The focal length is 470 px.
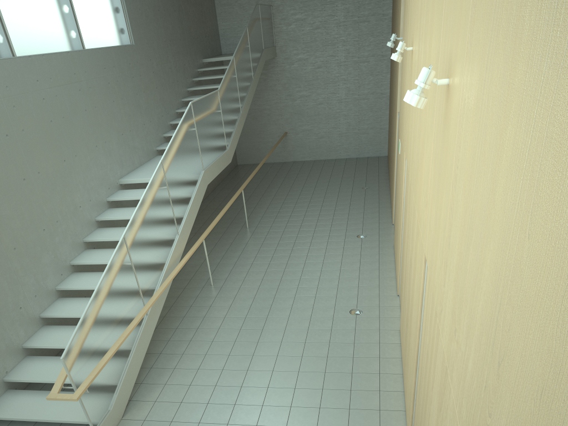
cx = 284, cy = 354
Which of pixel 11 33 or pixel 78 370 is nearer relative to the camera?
pixel 78 370

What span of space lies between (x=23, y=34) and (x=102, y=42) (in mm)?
2020

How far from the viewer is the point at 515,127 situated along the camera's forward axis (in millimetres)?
1236

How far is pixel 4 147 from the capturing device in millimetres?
5600

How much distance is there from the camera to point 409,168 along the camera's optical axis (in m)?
5.11

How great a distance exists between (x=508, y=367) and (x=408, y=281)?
3.80 m

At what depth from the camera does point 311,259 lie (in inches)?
334

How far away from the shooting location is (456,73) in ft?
7.12

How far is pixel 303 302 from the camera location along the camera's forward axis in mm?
7192

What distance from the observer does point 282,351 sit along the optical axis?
6148 mm

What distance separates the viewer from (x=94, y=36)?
24.3ft

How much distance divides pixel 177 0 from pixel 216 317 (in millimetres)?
8052

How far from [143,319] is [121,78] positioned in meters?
5.02

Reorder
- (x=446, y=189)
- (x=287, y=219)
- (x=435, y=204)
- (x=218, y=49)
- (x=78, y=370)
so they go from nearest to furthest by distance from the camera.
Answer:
(x=446, y=189), (x=435, y=204), (x=78, y=370), (x=287, y=219), (x=218, y=49)

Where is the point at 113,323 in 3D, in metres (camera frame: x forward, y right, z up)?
(5.17, -1.87, 0.33)

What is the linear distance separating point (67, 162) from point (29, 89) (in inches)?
39.4

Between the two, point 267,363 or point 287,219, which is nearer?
point 267,363

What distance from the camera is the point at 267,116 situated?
557 inches

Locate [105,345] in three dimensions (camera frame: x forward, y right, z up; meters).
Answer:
(5.03, -1.90, 0.09)

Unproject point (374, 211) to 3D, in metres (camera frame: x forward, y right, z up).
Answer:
(10.25, 1.96, 3.10)

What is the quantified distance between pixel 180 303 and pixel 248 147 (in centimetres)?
919

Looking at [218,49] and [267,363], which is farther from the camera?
[218,49]

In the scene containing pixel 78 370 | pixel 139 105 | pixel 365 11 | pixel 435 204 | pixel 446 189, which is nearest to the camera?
pixel 446 189
